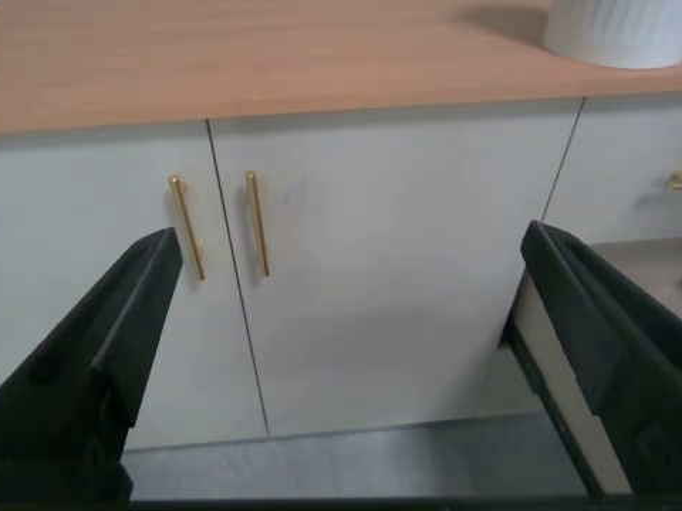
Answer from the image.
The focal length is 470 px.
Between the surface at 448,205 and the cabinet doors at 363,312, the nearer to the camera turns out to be the surface at 448,205.
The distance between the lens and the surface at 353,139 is 46.3 cm.
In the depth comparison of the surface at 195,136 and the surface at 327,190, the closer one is the surface at 195,136.
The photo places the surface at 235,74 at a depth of 44.0 cm.
